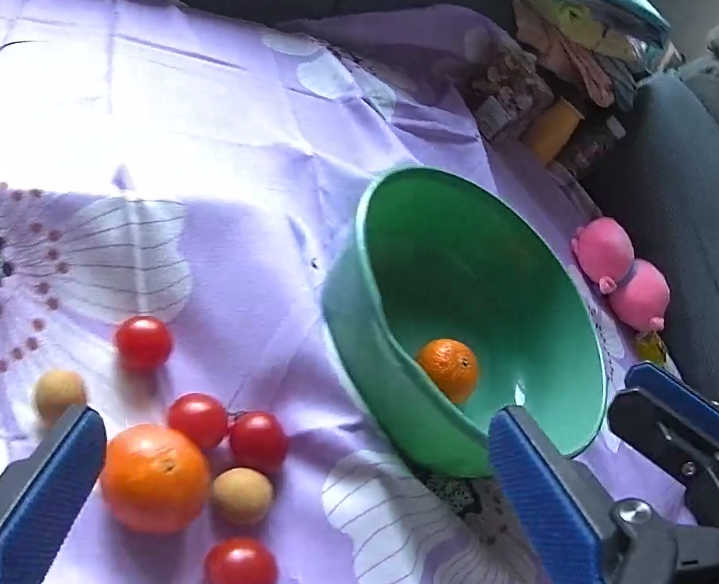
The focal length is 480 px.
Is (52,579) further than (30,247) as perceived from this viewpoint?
No

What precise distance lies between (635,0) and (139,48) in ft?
2.277

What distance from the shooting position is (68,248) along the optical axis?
20.7cm

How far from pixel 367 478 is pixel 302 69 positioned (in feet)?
1.336

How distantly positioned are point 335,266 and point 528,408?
0.591 ft

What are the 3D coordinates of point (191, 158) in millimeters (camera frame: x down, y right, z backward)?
(-89, -111, -297)

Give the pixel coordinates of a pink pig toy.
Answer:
(641, 297)

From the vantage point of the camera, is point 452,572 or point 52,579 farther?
point 452,572

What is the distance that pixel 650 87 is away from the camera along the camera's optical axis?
77.9cm

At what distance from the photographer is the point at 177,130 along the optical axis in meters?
0.314

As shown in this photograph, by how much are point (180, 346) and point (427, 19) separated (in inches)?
21.36

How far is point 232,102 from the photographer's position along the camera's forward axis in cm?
36.8

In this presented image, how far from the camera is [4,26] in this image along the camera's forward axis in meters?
0.270

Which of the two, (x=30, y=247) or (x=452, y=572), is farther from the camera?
(x=452, y=572)

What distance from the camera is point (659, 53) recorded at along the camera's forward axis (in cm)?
85.1

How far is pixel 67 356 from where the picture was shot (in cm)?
19.4

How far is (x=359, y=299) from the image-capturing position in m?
0.230

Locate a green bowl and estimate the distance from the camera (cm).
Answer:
(458, 250), 36.9 cm

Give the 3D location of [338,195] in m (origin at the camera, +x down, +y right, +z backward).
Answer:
(-0.073, -0.015, -0.356)
